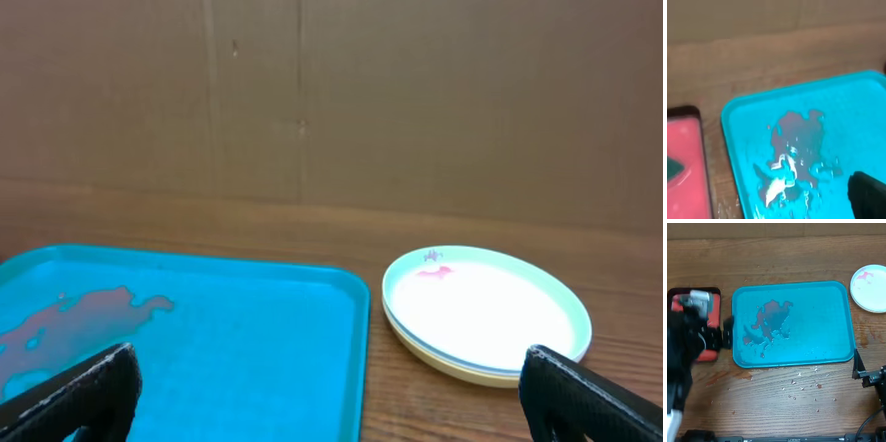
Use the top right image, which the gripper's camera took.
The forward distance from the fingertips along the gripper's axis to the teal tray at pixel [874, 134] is 27.1 centimetres.
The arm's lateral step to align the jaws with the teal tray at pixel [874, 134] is 25.0 centimetres to the right.
